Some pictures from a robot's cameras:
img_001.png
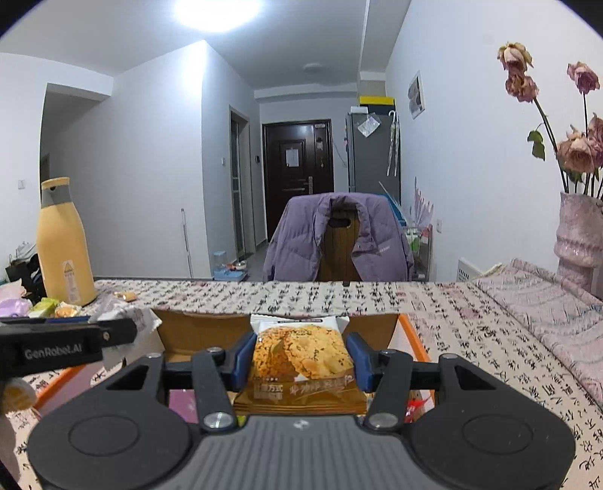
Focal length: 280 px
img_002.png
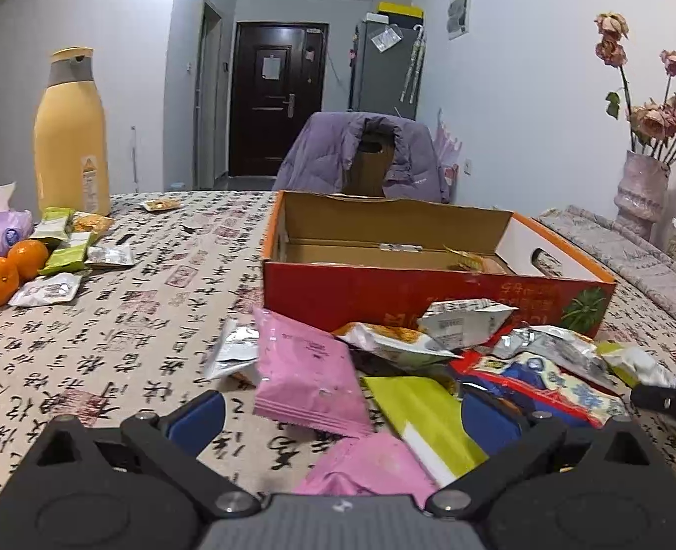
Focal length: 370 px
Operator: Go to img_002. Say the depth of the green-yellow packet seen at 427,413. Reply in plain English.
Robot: The green-yellow packet seen at 427,413 has a depth from the camera of 0.18 metres.
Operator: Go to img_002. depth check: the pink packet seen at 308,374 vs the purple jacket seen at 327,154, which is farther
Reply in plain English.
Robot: Out of the pink packet seen at 308,374 and the purple jacket seen at 327,154, the one further from the camera is the purple jacket.
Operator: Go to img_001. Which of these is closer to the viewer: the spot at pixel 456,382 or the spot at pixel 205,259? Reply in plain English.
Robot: Weighing the spot at pixel 456,382 against the spot at pixel 205,259 for camera distance, the nearer is the spot at pixel 456,382.
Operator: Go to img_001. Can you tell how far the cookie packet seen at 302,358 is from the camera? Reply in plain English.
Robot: From where the picture was taken, the cookie packet seen at 302,358 is about 0.11 metres away.
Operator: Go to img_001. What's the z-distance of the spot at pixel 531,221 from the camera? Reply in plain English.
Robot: From the look of it, the spot at pixel 531,221 is 0.70 metres from the camera.
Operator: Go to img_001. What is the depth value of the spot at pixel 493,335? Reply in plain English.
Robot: From the lens, the spot at pixel 493,335 is about 0.35 metres away.
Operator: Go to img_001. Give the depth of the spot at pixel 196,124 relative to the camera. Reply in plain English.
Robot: The spot at pixel 196,124 is at a depth of 2.38 metres.
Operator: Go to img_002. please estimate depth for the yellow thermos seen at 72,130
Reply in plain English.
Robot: Relative to the camera, the yellow thermos seen at 72,130 sits at a depth of 0.45 metres.
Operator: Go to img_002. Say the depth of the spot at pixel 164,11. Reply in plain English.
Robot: From the look of it, the spot at pixel 164,11 is 2.00 metres from the camera.
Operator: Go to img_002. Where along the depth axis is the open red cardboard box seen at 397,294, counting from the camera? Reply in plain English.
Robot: The range from the camera to the open red cardboard box seen at 397,294 is 0.26 metres.
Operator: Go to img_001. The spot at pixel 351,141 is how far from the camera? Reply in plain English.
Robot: The distance between the lens and the spot at pixel 351,141 is 2.74 metres.
